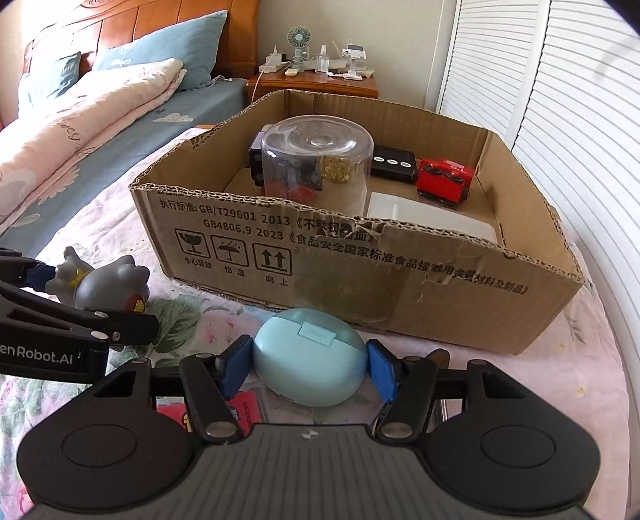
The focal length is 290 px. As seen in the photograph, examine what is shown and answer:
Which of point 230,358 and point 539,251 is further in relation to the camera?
point 539,251

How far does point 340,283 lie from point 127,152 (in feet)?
2.140

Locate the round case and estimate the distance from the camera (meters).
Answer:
(310,360), 0.123 meters

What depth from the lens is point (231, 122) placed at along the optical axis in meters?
0.221

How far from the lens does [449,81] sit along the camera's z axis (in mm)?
1001

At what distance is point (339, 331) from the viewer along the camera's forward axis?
0.435 ft

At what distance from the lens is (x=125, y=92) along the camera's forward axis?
0.631 m

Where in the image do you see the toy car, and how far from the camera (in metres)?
(444, 180), 0.234 metres

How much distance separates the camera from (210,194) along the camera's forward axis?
0.132 meters

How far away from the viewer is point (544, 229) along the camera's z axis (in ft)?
0.484

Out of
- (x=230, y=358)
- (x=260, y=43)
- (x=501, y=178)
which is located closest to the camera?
(x=230, y=358)

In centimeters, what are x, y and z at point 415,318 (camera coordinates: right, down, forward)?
(5.7, 2.3, 15.2)

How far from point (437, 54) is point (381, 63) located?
0.277 m

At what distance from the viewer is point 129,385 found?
7.5 cm

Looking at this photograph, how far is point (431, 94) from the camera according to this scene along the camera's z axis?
3.760 feet

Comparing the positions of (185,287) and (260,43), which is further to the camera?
(260,43)

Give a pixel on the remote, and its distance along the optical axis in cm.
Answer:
(392, 162), 27.8 cm

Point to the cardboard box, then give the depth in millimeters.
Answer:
(360,256), 132 millimeters

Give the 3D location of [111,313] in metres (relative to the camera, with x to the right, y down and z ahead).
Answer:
(-0.092, 0.018, 0.116)

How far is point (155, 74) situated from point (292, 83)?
48.4cm

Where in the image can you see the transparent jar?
(316, 160)

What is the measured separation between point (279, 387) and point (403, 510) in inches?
3.73
